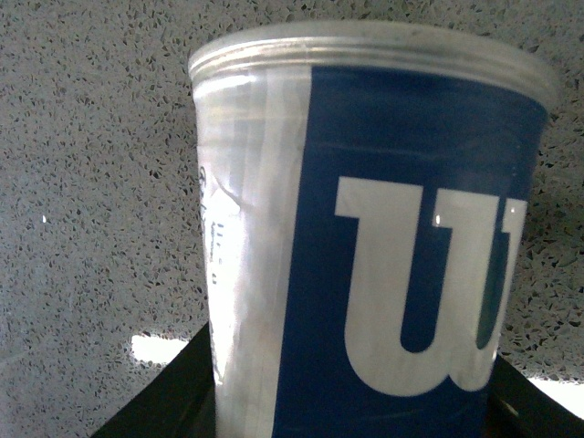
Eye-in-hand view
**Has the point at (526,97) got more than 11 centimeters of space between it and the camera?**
No.

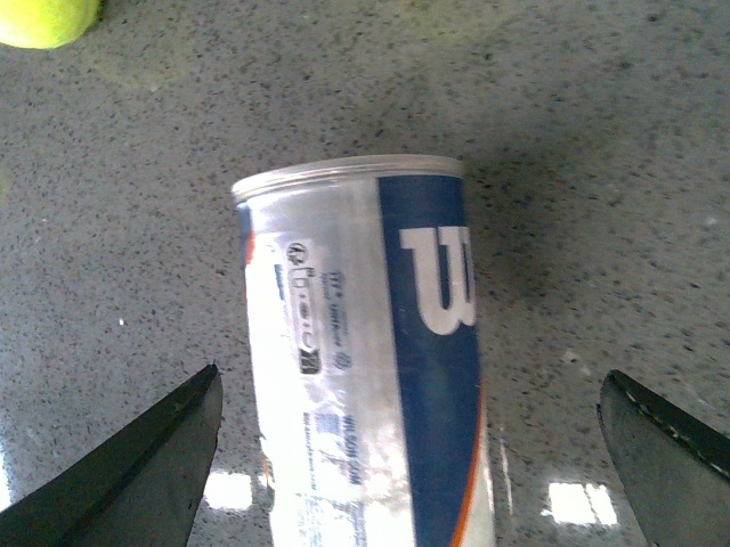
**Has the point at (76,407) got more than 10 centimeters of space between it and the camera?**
Yes.

